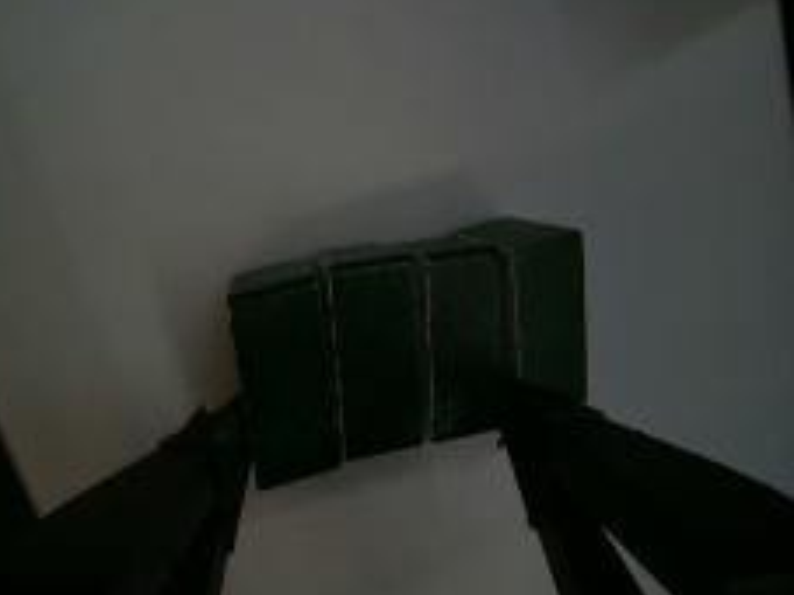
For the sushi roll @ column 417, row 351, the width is 0.8 inches.
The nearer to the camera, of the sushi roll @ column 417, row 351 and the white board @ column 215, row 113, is the sushi roll.
